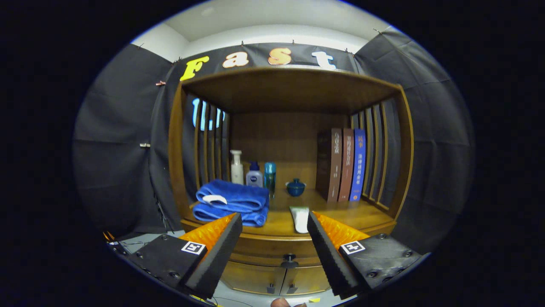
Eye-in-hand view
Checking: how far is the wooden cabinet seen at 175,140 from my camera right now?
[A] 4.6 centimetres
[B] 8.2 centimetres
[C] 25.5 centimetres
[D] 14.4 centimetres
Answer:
C
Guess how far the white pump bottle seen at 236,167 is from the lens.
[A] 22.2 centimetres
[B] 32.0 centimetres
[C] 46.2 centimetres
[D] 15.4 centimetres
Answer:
C
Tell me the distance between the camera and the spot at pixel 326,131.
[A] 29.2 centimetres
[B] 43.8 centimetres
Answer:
B
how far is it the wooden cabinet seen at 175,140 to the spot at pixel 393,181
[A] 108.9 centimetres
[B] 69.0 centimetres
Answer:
A
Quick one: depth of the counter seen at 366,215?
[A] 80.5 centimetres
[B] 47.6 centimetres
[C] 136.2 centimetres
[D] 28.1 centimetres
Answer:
D
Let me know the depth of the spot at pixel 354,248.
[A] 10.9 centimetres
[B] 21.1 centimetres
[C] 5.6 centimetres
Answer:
C
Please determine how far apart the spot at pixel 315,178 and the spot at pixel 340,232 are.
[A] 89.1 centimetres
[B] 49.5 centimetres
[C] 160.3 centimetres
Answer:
B
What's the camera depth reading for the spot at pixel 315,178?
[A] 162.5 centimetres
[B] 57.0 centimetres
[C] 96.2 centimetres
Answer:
B
